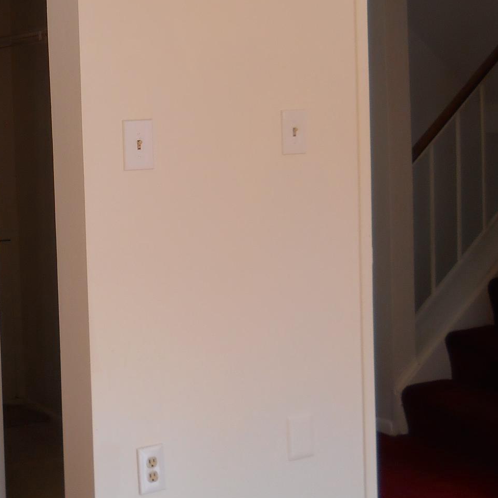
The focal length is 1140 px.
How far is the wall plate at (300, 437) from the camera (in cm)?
325.3
